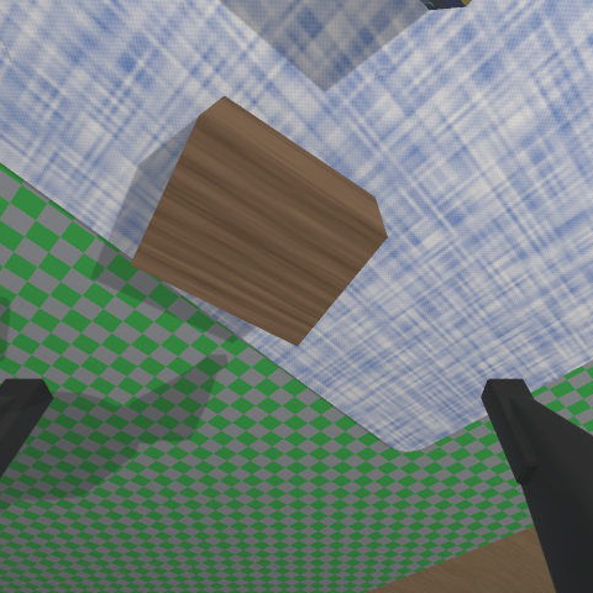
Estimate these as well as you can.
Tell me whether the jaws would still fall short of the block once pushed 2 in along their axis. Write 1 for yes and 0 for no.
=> 1
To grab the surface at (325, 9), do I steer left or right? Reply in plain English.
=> Should be right.
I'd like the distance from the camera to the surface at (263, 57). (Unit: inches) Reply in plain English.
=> The depth is 6.0 in.
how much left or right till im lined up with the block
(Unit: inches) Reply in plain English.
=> 0.4 in left.
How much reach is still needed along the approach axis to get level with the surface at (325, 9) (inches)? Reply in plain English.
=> The surface at (325, 9) is 4.3 in ahead.
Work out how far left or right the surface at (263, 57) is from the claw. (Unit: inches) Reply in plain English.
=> 0.3 in left, roughly.
